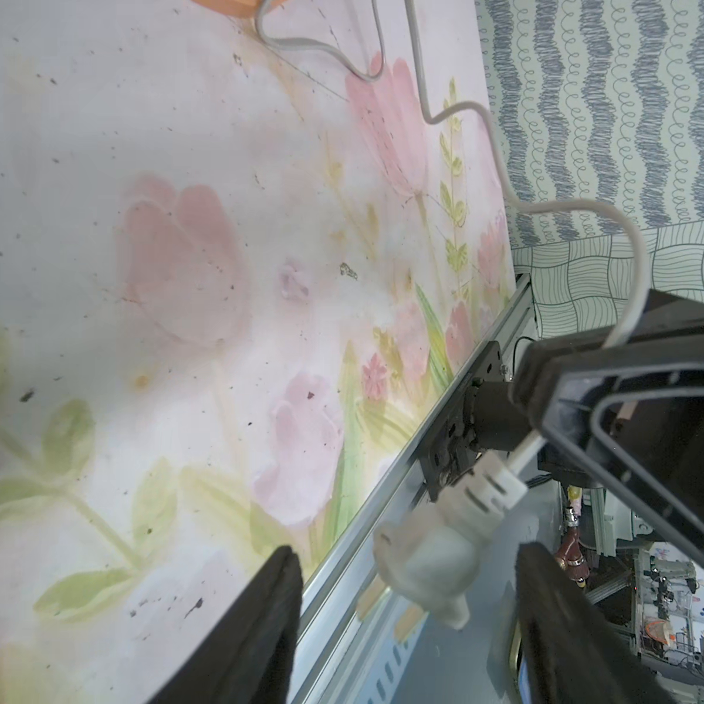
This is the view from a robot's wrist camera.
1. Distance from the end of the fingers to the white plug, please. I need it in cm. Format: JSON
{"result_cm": 0.7}
